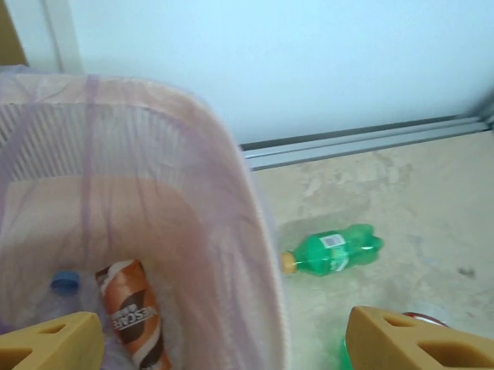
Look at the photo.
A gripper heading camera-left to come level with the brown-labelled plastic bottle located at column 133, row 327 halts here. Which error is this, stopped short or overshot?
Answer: stopped short
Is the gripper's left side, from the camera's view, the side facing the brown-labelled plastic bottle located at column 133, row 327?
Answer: yes
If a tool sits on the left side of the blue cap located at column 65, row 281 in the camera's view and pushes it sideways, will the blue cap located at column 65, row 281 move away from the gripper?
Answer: no
